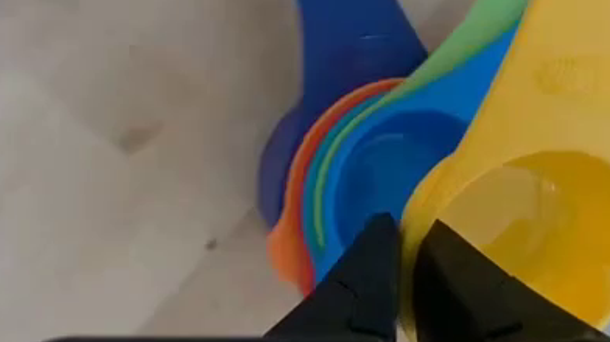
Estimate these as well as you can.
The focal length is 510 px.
how much further is the spot at pixel x=159, y=108 than the spot at pixel x=562, y=33 from the cam
A: 5 cm
B: 9 cm
B

how much further is the spot at pixel x=448, y=10 than the spot at pixel x=11, y=139 from the cam
A: 11 cm
B: 7 cm
C: 4 cm
C

how much further is the spot at pixel x=161, y=142 than the spot at pixel x=450, y=237 from the cam
A: 21 cm
B: 2 cm
C: 5 cm
D: 10 cm
D

Determine whether the spot at pixel x=375, y=328 is located at a distance greater than 4 cm from the camera.
A: No
B: Yes
B

Find the real distance, not the image one, between the spot at pixel x=562, y=33 and the spot at pixel x=448, y=10.
A: 25 cm
B: 46 cm
C: 13 cm
C

